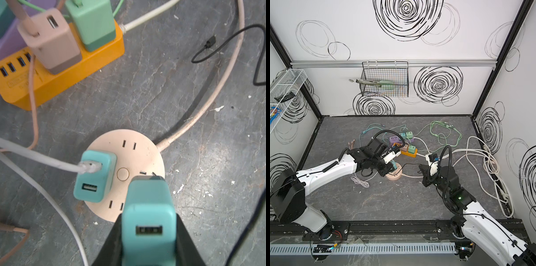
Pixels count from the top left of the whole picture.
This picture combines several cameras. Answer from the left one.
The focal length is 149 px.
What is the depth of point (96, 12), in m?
0.144
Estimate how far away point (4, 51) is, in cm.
17.8
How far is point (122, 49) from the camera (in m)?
0.210
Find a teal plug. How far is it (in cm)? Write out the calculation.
Location: (148, 202)
Edges: (121, 221), (176, 221)
Span in the image = 176 − 121 = 55 px
True span ≈ 2.5 cm
Depth = focal length × true span ÷ span in the image = 149 × 2.5 ÷ 55 = 6.8 cm
